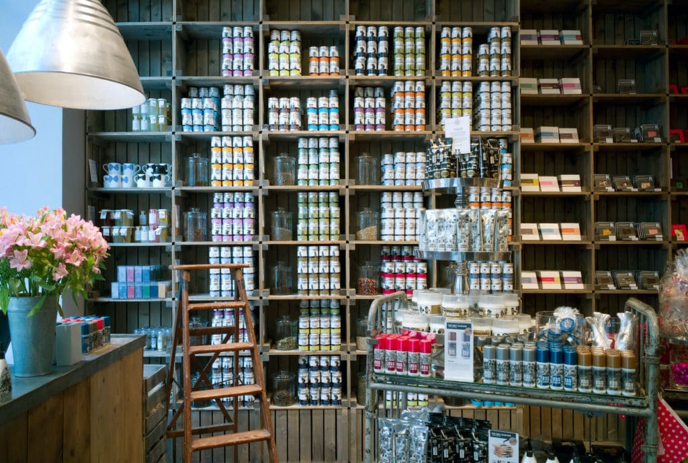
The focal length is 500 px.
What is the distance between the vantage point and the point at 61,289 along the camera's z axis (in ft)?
6.03

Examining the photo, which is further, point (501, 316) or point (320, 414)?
point (320, 414)

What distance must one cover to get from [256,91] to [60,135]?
154 centimetres

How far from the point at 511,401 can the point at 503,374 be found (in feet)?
0.38

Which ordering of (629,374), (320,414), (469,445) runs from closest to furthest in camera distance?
(629,374) → (469,445) → (320,414)

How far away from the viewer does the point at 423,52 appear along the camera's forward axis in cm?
409

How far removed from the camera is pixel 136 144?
14.5 ft

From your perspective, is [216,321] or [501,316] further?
[216,321]

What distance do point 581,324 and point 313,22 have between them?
3147 millimetres

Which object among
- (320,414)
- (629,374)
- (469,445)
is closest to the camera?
(629,374)

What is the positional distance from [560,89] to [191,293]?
3.60 metres

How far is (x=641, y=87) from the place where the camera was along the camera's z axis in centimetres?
452

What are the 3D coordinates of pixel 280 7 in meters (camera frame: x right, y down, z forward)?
(-0.57, -2.00, 4.45)

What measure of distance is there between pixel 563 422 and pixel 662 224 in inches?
74.4

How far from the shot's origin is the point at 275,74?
4.05 meters

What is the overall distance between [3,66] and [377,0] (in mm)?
3850

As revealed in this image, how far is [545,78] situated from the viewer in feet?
14.7

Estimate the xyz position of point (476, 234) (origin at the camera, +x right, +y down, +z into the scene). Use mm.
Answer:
(557, 11, 2105)

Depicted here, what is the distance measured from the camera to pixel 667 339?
2.21 m

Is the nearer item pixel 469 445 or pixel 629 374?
pixel 629 374

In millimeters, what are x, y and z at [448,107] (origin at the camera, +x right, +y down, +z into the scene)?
(853, -1010, 4078)

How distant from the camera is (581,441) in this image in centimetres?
213

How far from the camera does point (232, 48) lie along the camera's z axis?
13.4ft
